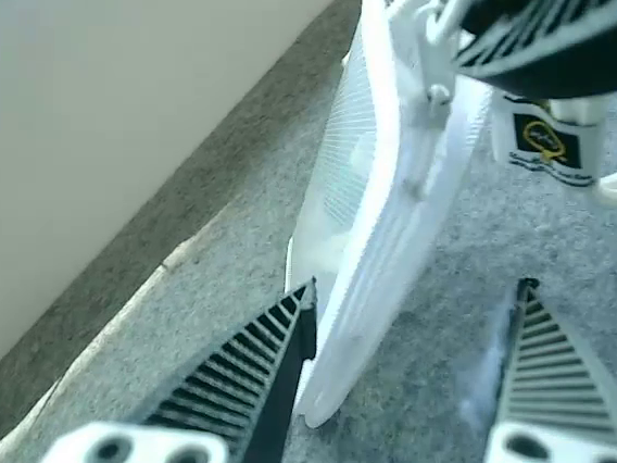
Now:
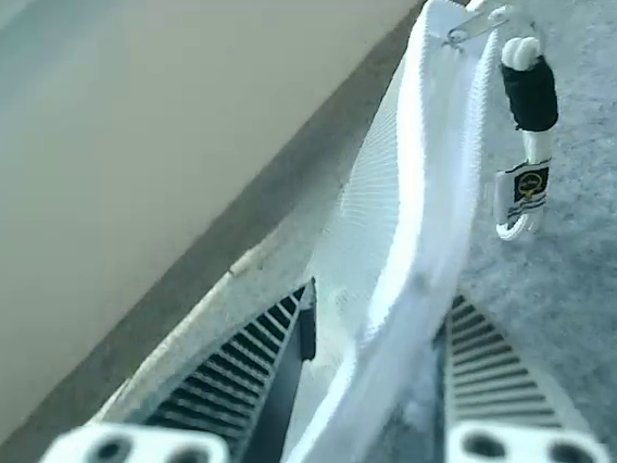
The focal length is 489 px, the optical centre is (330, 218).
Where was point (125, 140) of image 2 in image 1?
[39, 127]
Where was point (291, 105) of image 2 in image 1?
[219, 89]
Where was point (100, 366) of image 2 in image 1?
[24, 367]
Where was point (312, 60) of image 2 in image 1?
[240, 43]
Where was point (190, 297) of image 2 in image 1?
[121, 293]
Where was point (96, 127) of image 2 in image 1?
[5, 114]
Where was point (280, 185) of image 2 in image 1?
[212, 174]
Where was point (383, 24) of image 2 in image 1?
[312, 7]
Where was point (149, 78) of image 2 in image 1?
[64, 60]
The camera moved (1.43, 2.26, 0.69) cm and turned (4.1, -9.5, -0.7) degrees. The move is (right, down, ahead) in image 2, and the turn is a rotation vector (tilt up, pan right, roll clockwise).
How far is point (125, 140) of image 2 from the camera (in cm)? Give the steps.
Same point in image 1: (39, 127)
Lens distortion: small
Corrected for the turn = (39, 127) rotated by (-4.1, 9.5, 0.7) degrees = (143, 166)
Parallax in y = 166 - 140 = 26 px
Pixels from centre = 166 - 218 = -52 px
Depth = (focal length * move down - pixels from centre * move ahead) / parallax = (489 * 2.26 - (-52) * 0.69) / 26 = (1105.14 - (-35.88)) / 26 = 1141.02 / 26 = 43.9 cm
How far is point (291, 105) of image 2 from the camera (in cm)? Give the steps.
Same point in image 1: (219, 89)
Lens distortion: small
Corrected for the turn = (219, 89) rotated by (-4.1, 9.5, 0.7) degrees = (304, 128)
Parallax in y = 128 - 105 = 23 px
Pixels from centre = 128 - 218 = -90 px
Depth = (focal length * move down - pixels from centre * move ahead) / parallax = (489 * 2.26 - (-90) * 0.69) / 23 = (1105.14 - (-62.1)) / 23 = 1167.24 / 23 = 50.7 cm
